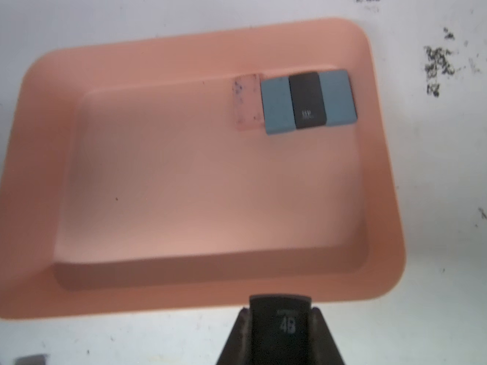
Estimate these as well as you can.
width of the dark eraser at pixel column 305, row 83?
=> roughly 1.0 in
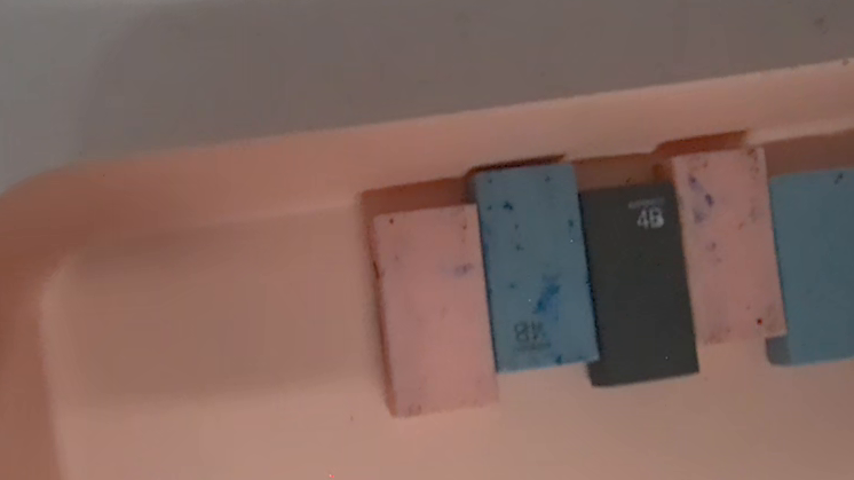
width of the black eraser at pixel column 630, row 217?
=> roughly 1.0 in
